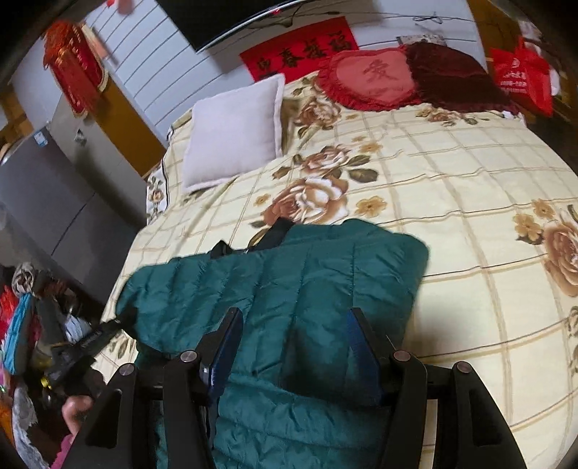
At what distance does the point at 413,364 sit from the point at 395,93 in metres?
0.894

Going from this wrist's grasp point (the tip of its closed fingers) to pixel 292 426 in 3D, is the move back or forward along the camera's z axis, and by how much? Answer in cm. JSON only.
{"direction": "forward", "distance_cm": 4.5}

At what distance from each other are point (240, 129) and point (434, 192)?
0.595 metres

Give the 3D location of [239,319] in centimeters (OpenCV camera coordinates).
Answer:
(-2.6, 3.2, 10.8)

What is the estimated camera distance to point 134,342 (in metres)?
0.399

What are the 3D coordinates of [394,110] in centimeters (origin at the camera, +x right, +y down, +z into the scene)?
(36.9, -52.2, 60.6)

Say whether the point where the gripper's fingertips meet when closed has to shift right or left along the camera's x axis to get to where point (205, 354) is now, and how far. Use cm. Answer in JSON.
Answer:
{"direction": "left", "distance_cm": 3.4}

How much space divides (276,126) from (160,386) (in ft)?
2.450

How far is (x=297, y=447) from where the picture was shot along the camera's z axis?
6.19 inches

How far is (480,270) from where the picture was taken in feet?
0.648

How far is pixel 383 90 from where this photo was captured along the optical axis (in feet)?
1.979

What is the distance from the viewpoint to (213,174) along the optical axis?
693 mm

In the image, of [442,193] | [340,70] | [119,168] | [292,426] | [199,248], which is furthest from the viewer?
[119,168]

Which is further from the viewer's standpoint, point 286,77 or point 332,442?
point 286,77

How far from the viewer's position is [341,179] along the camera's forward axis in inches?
16.49

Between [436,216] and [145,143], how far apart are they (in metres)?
1.421

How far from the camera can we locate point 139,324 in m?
0.241

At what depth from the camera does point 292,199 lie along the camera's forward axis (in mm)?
447

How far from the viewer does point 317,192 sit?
0.427m

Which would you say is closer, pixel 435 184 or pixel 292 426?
pixel 292 426

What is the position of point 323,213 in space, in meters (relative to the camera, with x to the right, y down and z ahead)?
(0.056, -0.075, 0.381)

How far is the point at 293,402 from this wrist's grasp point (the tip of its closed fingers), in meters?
0.128

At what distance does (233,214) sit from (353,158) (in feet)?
1.012

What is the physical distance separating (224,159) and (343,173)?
16.69 inches

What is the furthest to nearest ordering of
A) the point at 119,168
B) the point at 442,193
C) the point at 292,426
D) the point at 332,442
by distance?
1. the point at 119,168
2. the point at 442,193
3. the point at 292,426
4. the point at 332,442

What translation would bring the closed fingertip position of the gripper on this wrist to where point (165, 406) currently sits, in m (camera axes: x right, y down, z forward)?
(-0.039, 0.008, -0.082)

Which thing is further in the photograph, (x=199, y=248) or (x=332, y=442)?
(x=199, y=248)
